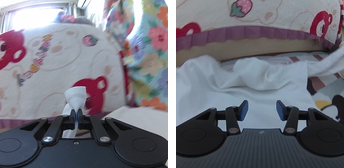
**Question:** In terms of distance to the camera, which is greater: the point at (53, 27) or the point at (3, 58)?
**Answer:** the point at (53, 27)

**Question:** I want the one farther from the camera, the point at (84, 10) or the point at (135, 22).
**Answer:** the point at (84, 10)

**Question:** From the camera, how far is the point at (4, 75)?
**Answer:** 30.6cm

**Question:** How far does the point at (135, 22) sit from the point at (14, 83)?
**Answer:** 71.4cm

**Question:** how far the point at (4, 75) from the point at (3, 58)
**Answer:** 7.8cm

